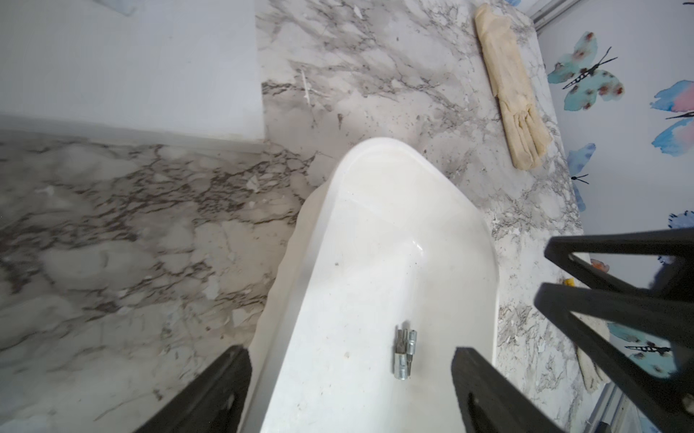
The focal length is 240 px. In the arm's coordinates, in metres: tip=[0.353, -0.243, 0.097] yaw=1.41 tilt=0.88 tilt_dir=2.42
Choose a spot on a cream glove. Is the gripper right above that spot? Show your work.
Cream glove: pixel (528, 137)
Spot straight below the gripper: (284, 328)
Error right in the image ≈ 0.373 m
Error up in the image ≈ 0.241 m
Image right, in the arm's axes = (cos(yaw), sin(yaw)) = (cos(1.41), sin(1.41)) = (0.160, 0.987)
Image up, in the arm's axes = (-sin(yaw), cos(yaw)) = (-0.987, 0.160)
Move = error right * image right + error up * image up = 0.373 * (0.160, 0.987) + 0.241 * (-0.987, 0.160) = (-0.178, 0.407) m
Target = tip + move = (0.353, -0.243) + (-0.178, 0.407) = (0.175, 0.164) m
Distance to move = sqrt((-0.178)^2 + 0.407^2) = 0.444 m
Lined up (within 0.02 m)? 0.444 >= 0.02, so no
